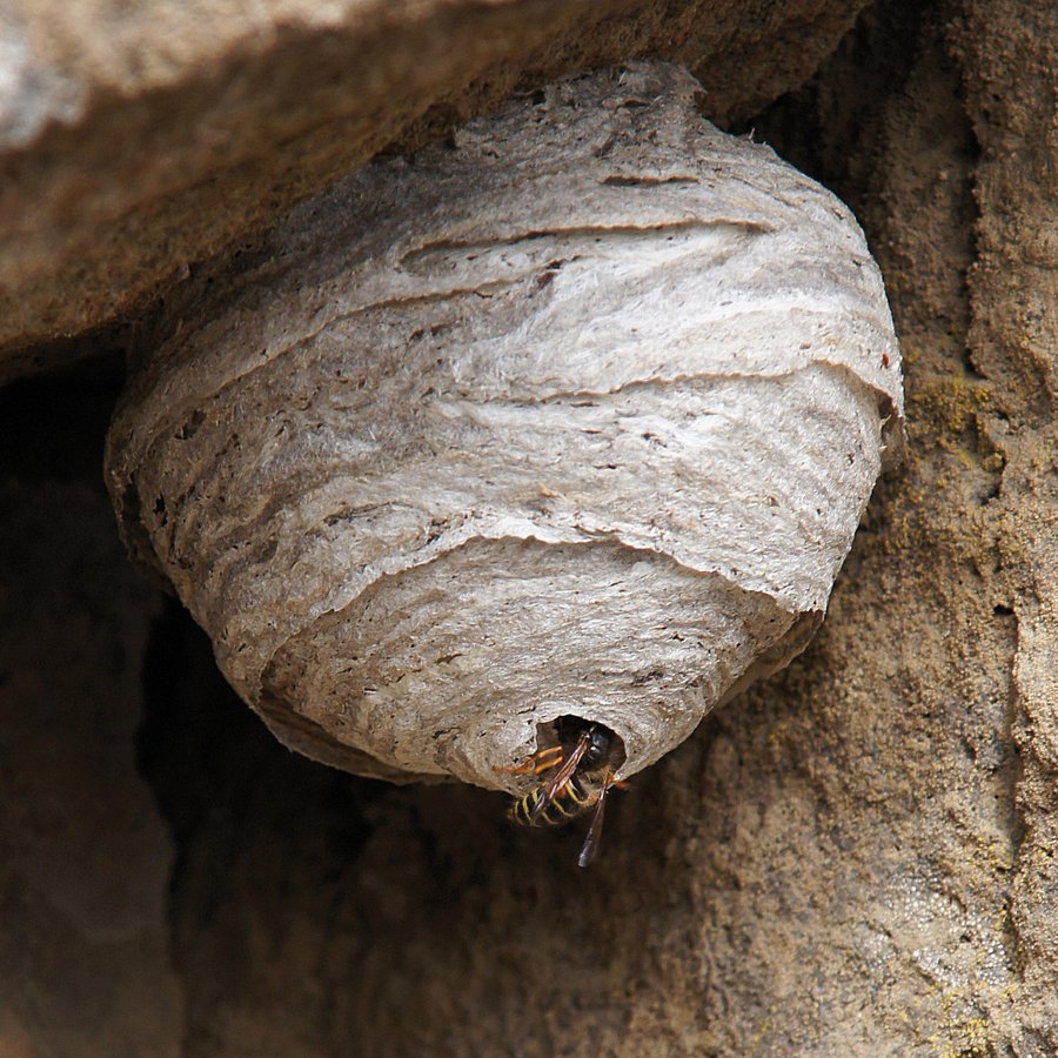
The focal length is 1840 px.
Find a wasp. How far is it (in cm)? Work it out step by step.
Position in the image: (569, 781)
Edge pixels: (554, 825), (589, 722)
Size in the image = sqrt((589 - 554)**2 + (825 - 722)**2) = 109 px
Physical size ~ 1.4 cm
Distance = focal length * physical size / size in the image = 1840 * 1.4 / 109 = 23.6 cm
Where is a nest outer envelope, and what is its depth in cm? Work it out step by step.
Position in the image: (519, 434)
Edge pixels: (183, 598), (871, 263)
Size in the image = sqrt((871 - 183)**2 + (598 - 263)**2) = 765 px
Physical size ~ 8.8 cm
Distance = focal length * physical size / size in the image = 1840 * 8.8 / 765 = 21.2 cm
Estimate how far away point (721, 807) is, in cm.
25.7
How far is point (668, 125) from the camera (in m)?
0.218
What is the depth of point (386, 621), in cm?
21.3
